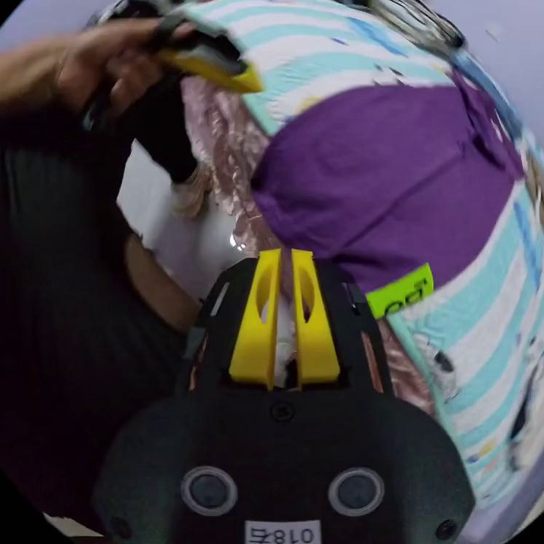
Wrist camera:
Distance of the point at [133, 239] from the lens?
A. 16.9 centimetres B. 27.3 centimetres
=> B
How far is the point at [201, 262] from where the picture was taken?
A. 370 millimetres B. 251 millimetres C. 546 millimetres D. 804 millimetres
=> D
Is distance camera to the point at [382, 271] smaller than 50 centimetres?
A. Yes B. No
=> A
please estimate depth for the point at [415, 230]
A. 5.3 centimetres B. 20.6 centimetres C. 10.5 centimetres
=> B
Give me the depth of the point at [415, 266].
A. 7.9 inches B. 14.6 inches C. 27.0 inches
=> A
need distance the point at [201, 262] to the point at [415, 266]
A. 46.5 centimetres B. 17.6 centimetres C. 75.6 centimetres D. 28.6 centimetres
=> C
